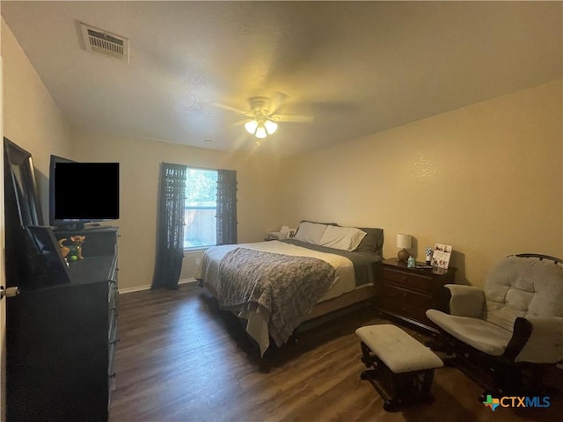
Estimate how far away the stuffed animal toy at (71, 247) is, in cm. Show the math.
Edge pixels: (57, 241), (84, 241)
True size ~ 21.0 cm
Apparent size = 84 - 57 = 27 px
Focal length ~ 240 px
Depth = focal length * true size / apparent size = 240 * 21.0 / 27 = 186.7 cm
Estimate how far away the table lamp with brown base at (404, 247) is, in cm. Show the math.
Edge pixels: (404, 233), (404, 262)
True size ~ 36.2 cm
Apparent size = 262 - 233 = 29 px
Depth = focal length * true size / apparent size = 240 * 36.2 / 29 = 299.6 cm
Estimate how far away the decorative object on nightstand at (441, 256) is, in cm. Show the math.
Edge pixels: (444, 244), (439, 268)
True size ~ 28.2 cm
Apparent size = sqrt((444 - 439)**2 + (268 - 244)**2) = 25 px
Depth = focal length * true size / apparent size = 240 * 28.2 / 25 = 270.7 cm
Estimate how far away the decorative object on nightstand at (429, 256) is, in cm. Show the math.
Edge pixels: (429, 246), (428, 265)
True size ~ 22.5 cm
Apparent size = sqrt((429 - 428)**2 + (265 - 246)**2) = 19 px
Depth = focal length * true size / apparent size = 240 * 22.5 / 19 = 284.2 cm
